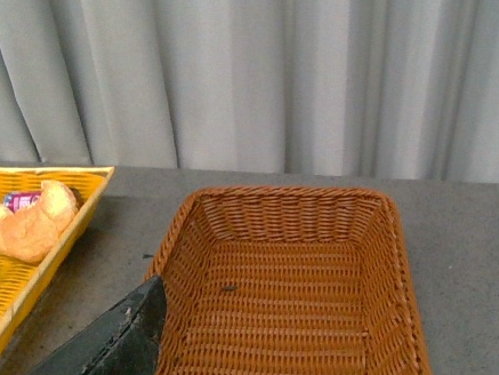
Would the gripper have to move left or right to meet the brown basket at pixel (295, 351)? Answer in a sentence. From the hand's current position, the brown basket at pixel (295, 351) is to the left.
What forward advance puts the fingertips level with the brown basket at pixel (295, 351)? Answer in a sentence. Ignoring sideways offset, the brown basket at pixel (295, 351) is ahead of the fingertips along the gripper's axis by 0.206 m.
